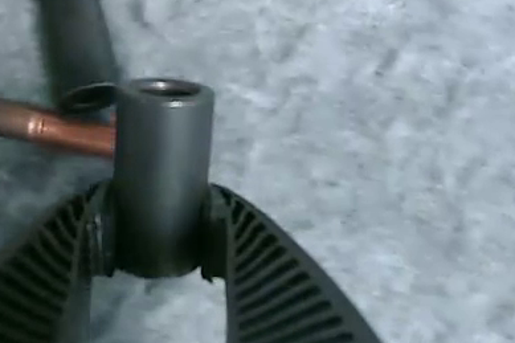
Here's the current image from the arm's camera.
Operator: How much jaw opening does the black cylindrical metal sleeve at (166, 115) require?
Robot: 0.019 metres
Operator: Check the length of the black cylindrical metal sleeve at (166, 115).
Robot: 0.040 metres
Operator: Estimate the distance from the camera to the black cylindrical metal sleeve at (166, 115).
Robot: 0.111 metres
